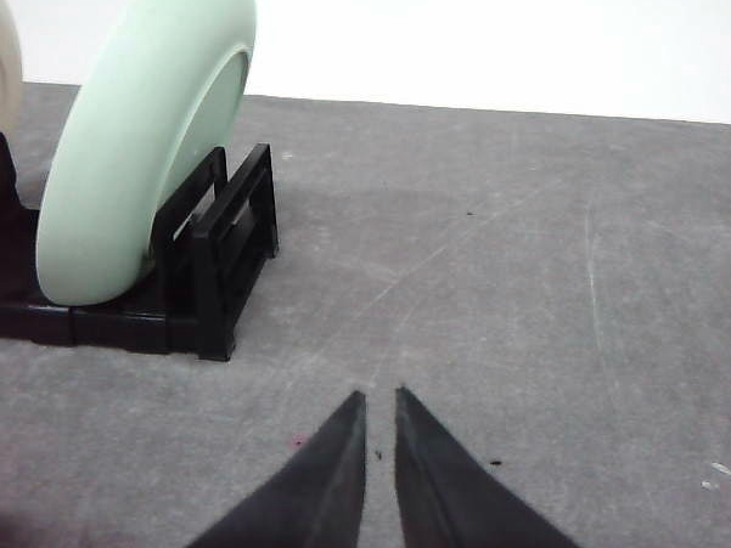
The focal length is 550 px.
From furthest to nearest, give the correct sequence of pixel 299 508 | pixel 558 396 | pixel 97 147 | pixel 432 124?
pixel 432 124 > pixel 558 396 > pixel 97 147 > pixel 299 508

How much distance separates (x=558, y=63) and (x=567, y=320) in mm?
435

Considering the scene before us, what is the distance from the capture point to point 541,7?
0.623 m

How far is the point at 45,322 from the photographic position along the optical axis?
297mm

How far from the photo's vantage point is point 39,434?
0.254 metres

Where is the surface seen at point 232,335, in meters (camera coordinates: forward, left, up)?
(0.306, 0.073, -0.034)

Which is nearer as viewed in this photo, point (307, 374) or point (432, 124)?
point (307, 374)

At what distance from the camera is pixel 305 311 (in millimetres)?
336

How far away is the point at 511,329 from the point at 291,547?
0.276 meters

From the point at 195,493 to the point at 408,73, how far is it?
572 millimetres

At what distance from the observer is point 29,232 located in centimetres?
38.5

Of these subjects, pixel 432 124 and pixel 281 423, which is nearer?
pixel 281 423

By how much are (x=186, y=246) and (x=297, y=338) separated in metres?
0.079

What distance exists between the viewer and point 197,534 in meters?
0.216

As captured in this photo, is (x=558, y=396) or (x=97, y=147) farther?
(x=558, y=396)

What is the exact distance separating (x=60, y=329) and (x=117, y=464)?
0.095 meters

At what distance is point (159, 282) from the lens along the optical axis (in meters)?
0.283

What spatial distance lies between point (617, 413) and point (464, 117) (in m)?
0.466

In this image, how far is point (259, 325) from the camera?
0.323m

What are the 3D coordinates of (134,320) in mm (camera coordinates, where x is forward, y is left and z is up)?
(292, 121, -24)

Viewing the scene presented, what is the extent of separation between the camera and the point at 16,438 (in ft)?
0.827

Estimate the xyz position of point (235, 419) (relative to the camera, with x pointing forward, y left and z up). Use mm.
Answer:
(264, 62, -70)

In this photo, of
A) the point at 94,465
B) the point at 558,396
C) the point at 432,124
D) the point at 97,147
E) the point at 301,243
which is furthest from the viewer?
the point at 432,124
